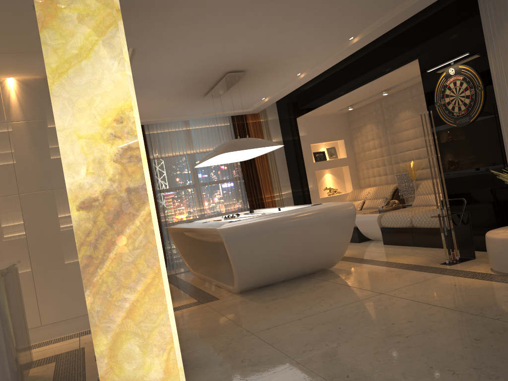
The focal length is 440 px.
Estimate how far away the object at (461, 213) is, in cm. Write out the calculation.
Endpoints: (457, 198), (458, 226)
Actual size ≈ 29.6 cm
Size in the image = √((458 − 457)² + (226 − 198)²) = 28 px
Depth = focal length × actual size / size in the image = 440 × 29.6 / 28 = 465.1 cm
